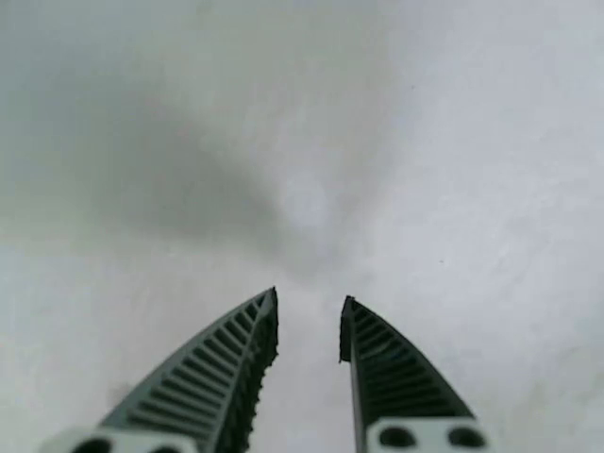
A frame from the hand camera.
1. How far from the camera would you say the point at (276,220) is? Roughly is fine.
5in
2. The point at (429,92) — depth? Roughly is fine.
5in
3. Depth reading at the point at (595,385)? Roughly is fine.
6in
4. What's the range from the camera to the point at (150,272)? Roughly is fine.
5in
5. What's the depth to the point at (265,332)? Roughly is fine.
4in
